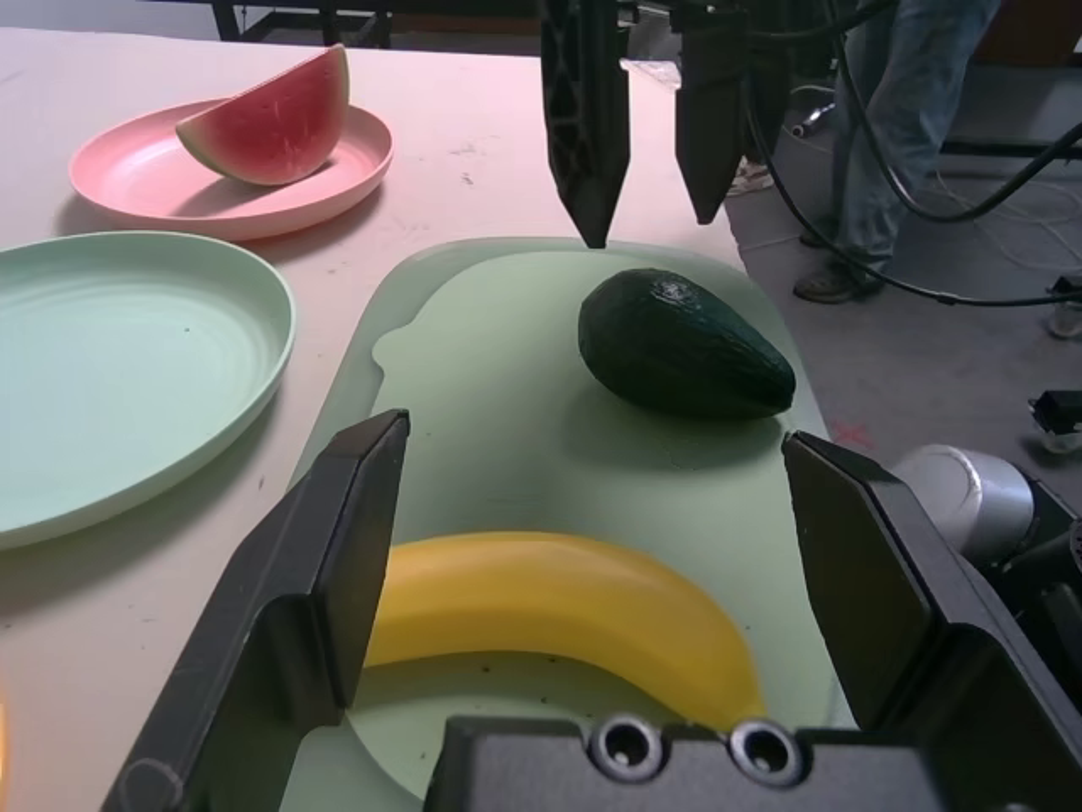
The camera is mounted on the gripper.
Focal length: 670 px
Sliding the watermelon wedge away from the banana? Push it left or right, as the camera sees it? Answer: left
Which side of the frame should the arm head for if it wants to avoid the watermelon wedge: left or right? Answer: right
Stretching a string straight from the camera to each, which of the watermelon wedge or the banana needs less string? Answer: the banana
